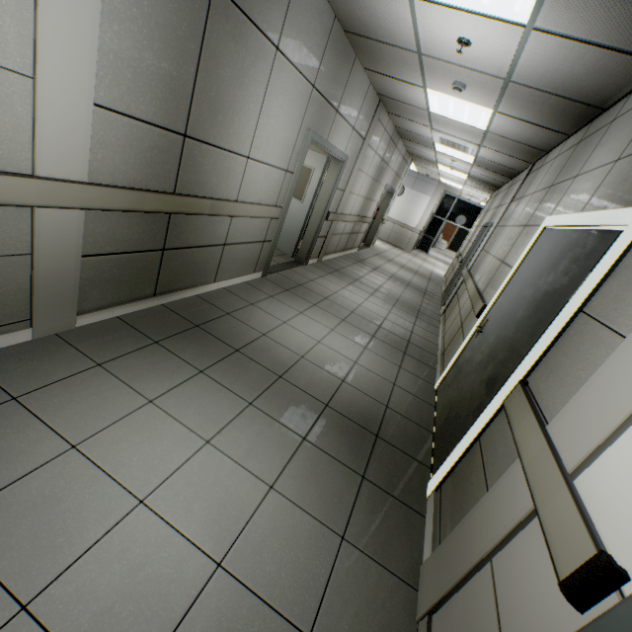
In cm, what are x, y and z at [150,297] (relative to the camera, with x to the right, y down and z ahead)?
(-163, -18, 311)

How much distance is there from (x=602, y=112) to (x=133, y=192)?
4.50 meters

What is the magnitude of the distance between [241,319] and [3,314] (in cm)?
196

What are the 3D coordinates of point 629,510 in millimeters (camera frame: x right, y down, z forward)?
(896, 555, 903)

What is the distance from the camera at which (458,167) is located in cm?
894

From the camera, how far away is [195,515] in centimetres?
164

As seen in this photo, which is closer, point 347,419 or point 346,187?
point 347,419

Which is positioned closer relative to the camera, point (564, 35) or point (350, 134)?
point (564, 35)

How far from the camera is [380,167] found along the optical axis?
26.7ft

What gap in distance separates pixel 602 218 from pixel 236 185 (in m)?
3.15

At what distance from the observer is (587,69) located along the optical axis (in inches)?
104

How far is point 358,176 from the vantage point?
6945 mm

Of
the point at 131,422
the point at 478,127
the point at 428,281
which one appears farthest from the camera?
the point at 428,281

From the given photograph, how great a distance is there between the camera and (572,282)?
75.7 inches

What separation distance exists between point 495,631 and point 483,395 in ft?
4.75

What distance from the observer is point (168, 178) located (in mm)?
2637

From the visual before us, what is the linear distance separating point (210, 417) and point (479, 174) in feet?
31.1

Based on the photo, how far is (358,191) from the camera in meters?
7.47

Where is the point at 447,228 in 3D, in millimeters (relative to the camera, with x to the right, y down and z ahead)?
(12079, -8007, 28953)

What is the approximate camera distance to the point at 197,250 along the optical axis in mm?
3408

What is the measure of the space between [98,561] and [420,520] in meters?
1.84

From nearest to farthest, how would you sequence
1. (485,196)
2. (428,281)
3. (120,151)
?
(120,151) < (428,281) < (485,196)
